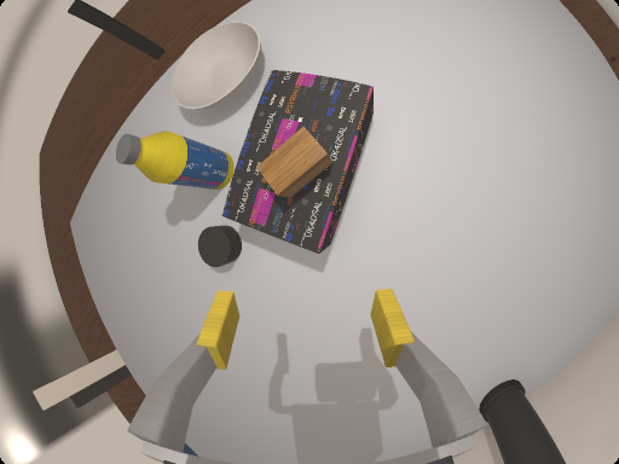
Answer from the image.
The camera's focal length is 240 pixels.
> What's the distance from my viewpoint to the bowl at (217,65)? Use a full sentence.
The distance between the lens and the bowl at (217,65) is 322 mm.
> What is the depth value of the cylinder at (219,245)? Use a full sentence.
Seen from the camera, the cylinder at (219,245) lies at a depth of 307 mm.
> If I drew a straight line from the bottle at (177,160) to the box at (334,129), how long would it be? Use a full sentence.
The distance separating the bottle at (177,160) and the box at (334,129) is roughly 166 mm.
> In this image, is the surface at (151,309) over 590 mm away from the camera?
no
> In this photo, does the block at (294,163) lie less than 100 mm from the point the shot was taken from?
no
> In terms of depth, which comes first from the camera: the box at (334,129) or the surface at (169,212)? Use a full sentence.
Checking the box at (334,129) against the surface at (169,212), the one with less depth is the box at (334,129).
> Could you work out the distance between the surface at (253,65) and the block at (294,163)? Use a full sentence.
The surface at (253,65) and the block at (294,163) are 187 mm apart.
> In this picture, how far from the camera is the surface at (249,314)? Use a full sentence.
The camera sees the surface at (249,314) at a depth of 343 mm.
